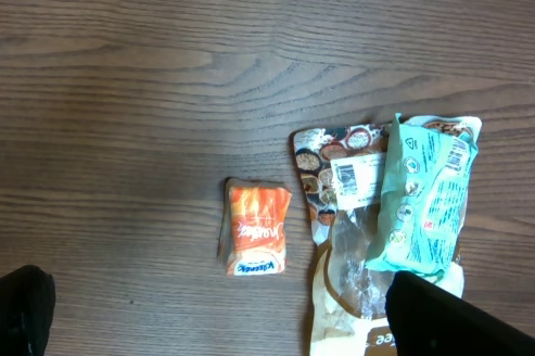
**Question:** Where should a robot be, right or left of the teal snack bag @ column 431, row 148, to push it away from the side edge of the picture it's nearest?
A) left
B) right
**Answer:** B)

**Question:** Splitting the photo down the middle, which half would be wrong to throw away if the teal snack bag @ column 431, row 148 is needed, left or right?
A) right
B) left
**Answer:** A)

